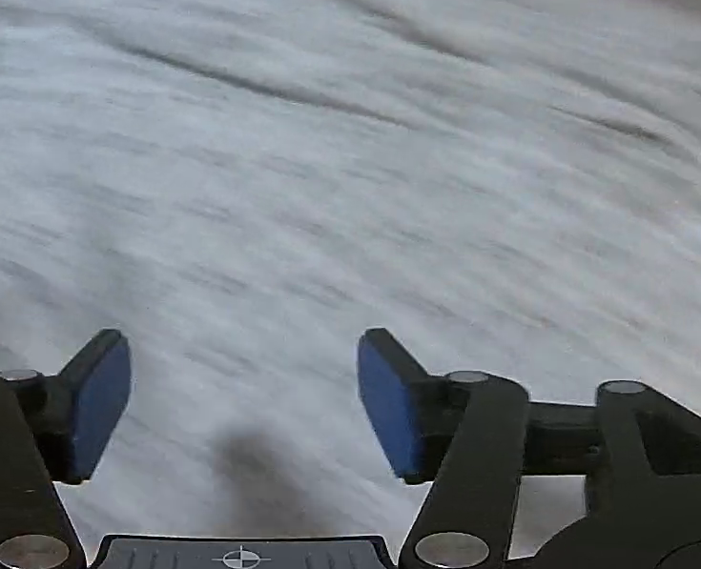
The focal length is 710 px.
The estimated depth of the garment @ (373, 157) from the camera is 298 mm.
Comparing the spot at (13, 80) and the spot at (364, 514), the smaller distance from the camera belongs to the spot at (364, 514).
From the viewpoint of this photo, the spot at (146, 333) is 224 mm away.
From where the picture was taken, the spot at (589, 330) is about 234 mm away.
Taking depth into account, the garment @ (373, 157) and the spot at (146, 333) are 126 mm apart.
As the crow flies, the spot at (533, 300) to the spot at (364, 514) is 98 mm.
